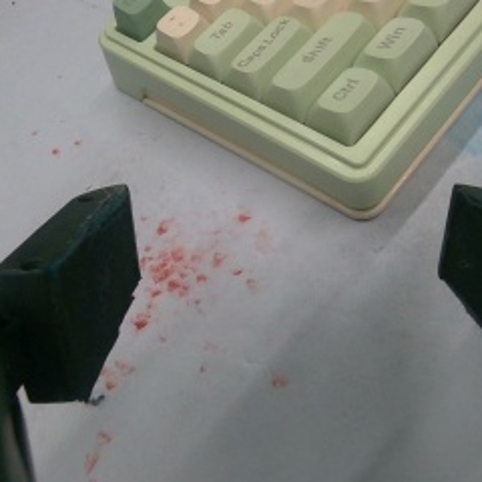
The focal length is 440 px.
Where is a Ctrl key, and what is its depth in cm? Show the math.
Position in the image: (354, 101)
Edges: (325, 135), (375, 75)
Span in pixels = sqrt((375 - 325)**2 + (135 - 75)**2) = 78 px
True span ~ 2.2 cm
Distance from the camera = focal length * true span / span in pixels = 440 * 2.2 / 78 = 12.4 cm
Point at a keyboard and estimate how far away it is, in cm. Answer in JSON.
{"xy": [328, 85], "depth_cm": 13.6}
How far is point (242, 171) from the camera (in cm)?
16.5
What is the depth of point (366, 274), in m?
0.13
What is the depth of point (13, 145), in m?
0.22
